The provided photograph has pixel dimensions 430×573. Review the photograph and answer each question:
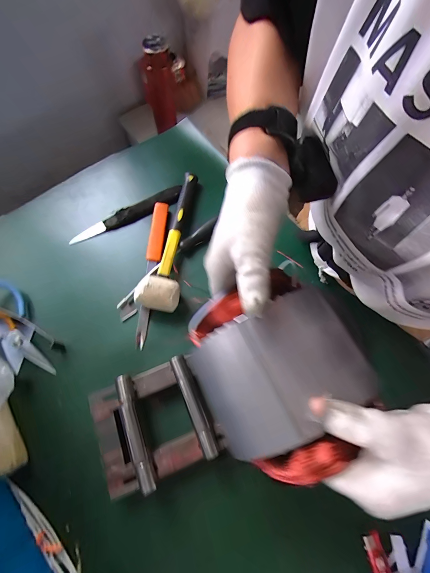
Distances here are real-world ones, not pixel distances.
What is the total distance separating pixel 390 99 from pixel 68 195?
1.768 feet

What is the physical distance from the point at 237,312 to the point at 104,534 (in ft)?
1.325

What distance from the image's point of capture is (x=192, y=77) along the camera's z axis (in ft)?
2.885

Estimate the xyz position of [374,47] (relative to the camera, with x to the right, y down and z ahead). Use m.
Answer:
(0.098, -0.147, 0.159)

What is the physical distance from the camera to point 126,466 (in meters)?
0.346

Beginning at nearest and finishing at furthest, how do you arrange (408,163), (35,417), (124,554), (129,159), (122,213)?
(408,163), (124,554), (35,417), (122,213), (129,159)

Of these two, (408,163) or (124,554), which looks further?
(124,554)

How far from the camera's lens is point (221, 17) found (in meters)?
0.710

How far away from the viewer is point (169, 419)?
1.289ft

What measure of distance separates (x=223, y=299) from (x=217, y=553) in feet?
1.181

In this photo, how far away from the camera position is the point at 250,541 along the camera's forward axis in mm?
353

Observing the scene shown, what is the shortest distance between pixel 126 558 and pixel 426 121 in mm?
568

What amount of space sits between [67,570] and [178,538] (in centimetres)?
14.0

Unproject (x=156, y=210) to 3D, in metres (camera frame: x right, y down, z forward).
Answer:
(-0.111, -0.145, 0.496)

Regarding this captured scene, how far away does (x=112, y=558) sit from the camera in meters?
0.354

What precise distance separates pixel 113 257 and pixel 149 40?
0.541 meters

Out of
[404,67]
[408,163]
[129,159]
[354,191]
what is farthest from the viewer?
[129,159]

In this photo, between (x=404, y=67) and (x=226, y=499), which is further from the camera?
(x=226, y=499)

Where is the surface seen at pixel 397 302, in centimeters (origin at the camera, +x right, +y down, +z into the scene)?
(17.3, 1.5, 24.4)

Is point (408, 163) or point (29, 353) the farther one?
point (29, 353)

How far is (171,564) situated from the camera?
34.5cm

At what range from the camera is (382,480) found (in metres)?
0.170

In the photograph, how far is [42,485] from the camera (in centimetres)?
38.2
